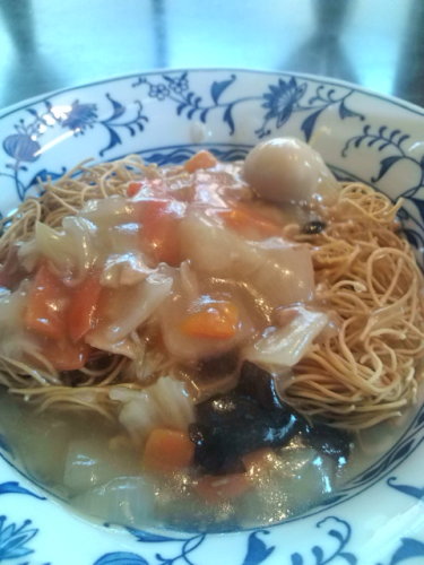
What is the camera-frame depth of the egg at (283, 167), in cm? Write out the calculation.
Opposite edges: (242, 175), (333, 176)
Actual size across the line of sight ≈ 3.6 cm
Apparent size = √((333 - 242)² + (176 - 175)²) = 91 px
Focal length ≈ 520 px
Distance = focal length · actual size / apparent size = 520 · 3.6 / 91 = 20.6 cm
